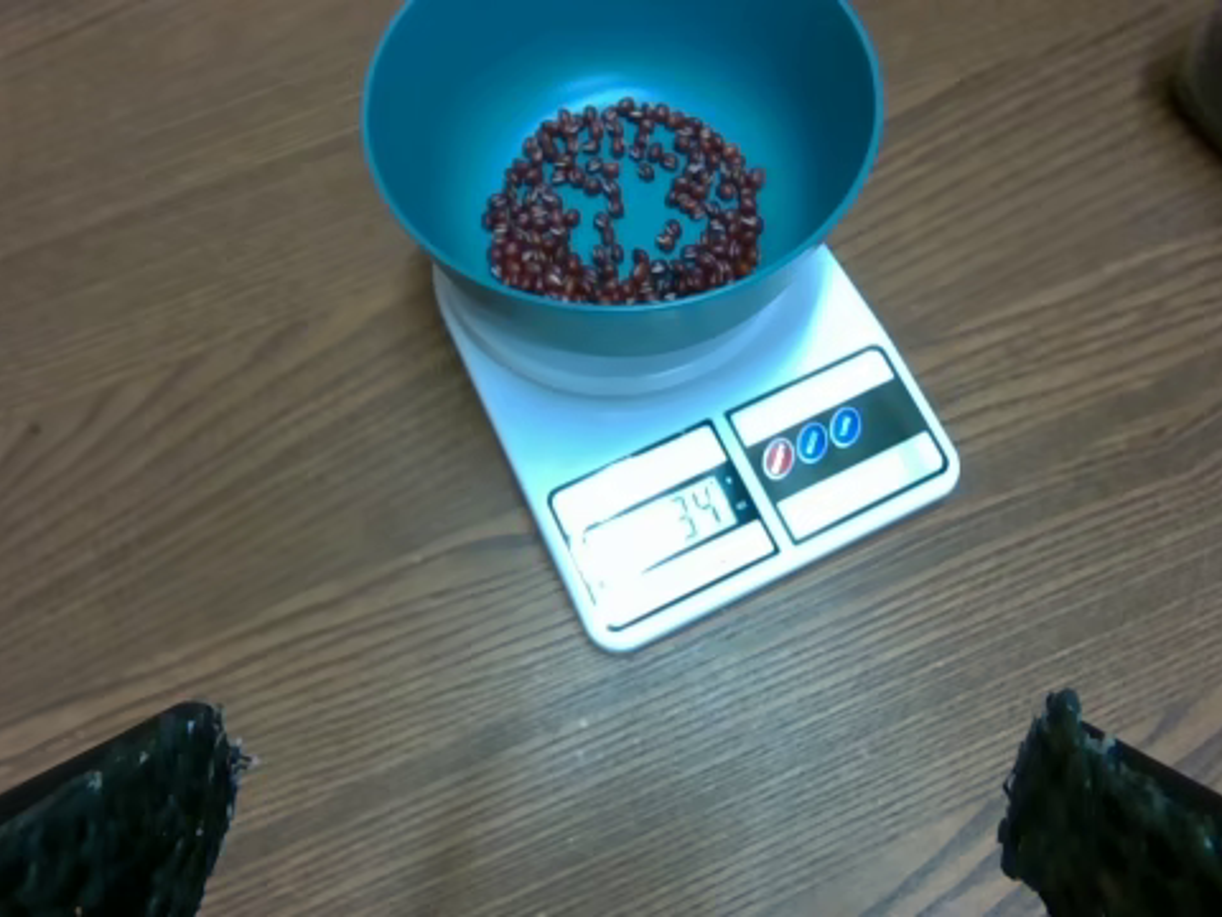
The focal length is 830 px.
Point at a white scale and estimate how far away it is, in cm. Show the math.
Position in the image: (721, 457)
Opposite edges: (516, 469), (864, 305)
Apparent size = √((864 − 516)² + (469 − 305)²) = 385 px
Real size ≈ 14.9 cm
Distance from the camera = focal length × real size ÷ apparent size = 830 × 14.9 ÷ 385 = 32.1 cm
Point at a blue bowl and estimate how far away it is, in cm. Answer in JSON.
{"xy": [762, 64], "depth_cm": 31.5}
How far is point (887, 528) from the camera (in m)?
0.314
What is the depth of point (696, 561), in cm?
29.4
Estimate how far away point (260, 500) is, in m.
0.324
